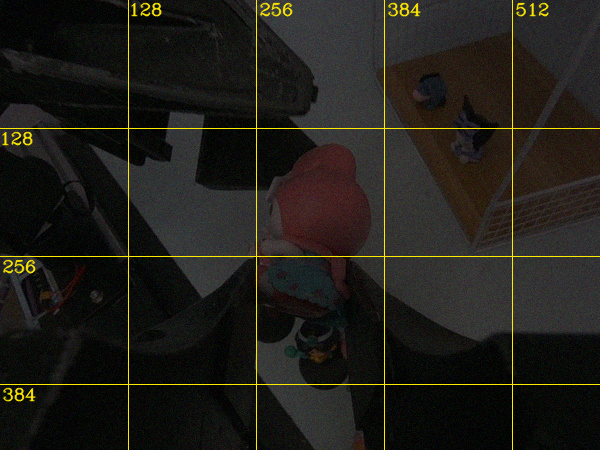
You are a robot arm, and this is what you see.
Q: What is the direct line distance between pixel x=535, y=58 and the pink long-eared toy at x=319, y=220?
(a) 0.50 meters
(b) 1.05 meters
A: (a) 0.50 meters
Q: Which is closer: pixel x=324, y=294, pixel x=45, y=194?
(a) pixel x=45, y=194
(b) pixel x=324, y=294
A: (b) pixel x=324, y=294
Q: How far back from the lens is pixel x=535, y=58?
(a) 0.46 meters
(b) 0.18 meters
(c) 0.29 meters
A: (a) 0.46 meters
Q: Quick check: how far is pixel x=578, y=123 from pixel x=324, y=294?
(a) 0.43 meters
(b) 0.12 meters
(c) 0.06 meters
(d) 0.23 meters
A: (a) 0.43 meters
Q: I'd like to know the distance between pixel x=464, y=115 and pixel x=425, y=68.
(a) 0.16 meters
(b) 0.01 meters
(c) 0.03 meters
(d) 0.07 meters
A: (a) 0.16 meters
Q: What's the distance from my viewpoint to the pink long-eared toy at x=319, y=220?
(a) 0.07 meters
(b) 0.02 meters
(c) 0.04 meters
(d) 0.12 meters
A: (d) 0.12 meters
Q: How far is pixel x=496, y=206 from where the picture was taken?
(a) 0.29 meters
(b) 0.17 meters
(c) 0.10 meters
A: (a) 0.29 meters
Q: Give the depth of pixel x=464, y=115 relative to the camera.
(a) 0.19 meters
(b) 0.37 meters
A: (b) 0.37 meters
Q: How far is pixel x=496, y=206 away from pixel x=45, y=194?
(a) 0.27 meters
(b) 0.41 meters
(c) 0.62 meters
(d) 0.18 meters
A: (b) 0.41 meters
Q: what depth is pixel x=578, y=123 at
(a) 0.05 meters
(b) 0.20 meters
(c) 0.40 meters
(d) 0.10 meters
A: (c) 0.40 meters
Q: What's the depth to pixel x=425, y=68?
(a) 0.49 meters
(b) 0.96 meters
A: (a) 0.49 meters
